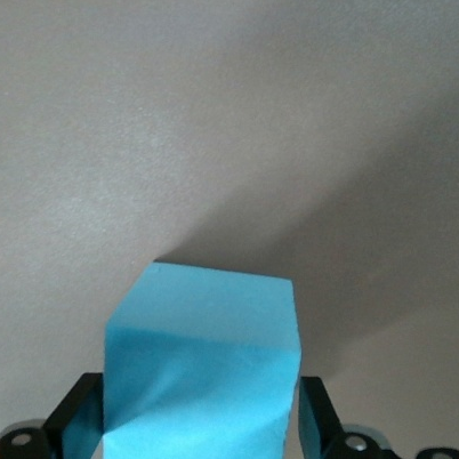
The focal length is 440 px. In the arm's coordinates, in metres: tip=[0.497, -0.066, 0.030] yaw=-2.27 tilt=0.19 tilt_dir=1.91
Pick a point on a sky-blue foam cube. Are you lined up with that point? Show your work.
Sky-blue foam cube: at (203, 378)
Going straight down, the gripper lands at: (201, 407)
Offset right in the picture: about 0.005 m
Offset up in the picture: about 0.025 m
Picture right, in the arm's axes = (cos(yaw), sin(yaw)) = (cos(-2.27), sin(-2.27)) = (-0.644, -0.765)
Picture up, in the arm's axes = (-sin(yaw), cos(yaw)) = (0.765, -0.644)
Move = offset right * picture right + offset up * picture up = 0.005 * (-0.644, -0.765) + 0.025 * (0.765, -0.644) = (0.016, -0.020) m
New position = tip + move = (0.497, -0.066) + (0.016, -0.020) = (0.513, -0.086) m
Distance to move = sqrt(0.016^2 + (-0.020)^2) = 0.026 m
Lined up (within 0.02 m)? 0.026 >= 0.02, so no
